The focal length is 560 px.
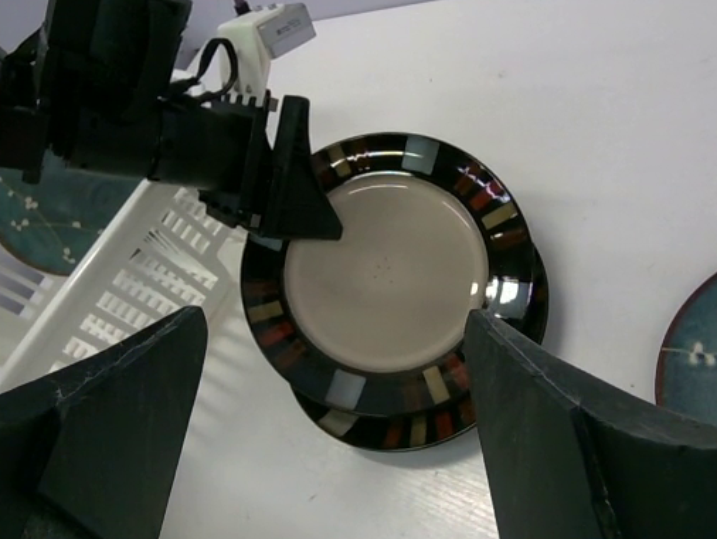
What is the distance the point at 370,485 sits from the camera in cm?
40.9

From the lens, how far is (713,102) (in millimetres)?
440

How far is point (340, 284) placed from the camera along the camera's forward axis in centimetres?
44.0

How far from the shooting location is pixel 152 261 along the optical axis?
0.487 metres

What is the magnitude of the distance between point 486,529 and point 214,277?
34.4 cm

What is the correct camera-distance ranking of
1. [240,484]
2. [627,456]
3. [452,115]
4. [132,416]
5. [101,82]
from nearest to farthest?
1. [627,456]
2. [132,416]
3. [101,82]
4. [240,484]
5. [452,115]

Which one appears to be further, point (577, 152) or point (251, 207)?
point (577, 152)

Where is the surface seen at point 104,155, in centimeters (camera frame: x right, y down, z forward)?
(-14.1, -6.3, 30.4)

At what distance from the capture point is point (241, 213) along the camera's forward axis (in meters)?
0.376

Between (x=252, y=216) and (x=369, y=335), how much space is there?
12.6 cm

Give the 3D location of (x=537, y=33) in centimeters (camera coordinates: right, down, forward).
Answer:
(18.8, -24.7, 57.3)

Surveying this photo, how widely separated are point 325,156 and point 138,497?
14.33 inches

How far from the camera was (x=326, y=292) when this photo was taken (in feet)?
1.440

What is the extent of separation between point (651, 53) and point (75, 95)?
47.3 centimetres

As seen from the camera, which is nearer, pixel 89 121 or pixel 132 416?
pixel 132 416

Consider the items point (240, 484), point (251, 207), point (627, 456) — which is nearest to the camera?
point (627, 456)

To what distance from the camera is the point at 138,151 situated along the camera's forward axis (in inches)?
12.36

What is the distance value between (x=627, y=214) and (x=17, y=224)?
564 millimetres

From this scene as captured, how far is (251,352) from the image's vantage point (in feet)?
1.728

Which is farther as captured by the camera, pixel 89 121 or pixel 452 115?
pixel 452 115

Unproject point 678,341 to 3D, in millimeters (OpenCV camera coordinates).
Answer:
(196, 44, 341)

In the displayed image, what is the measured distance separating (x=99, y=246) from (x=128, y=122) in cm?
16.9

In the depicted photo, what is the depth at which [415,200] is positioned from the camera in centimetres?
44.2
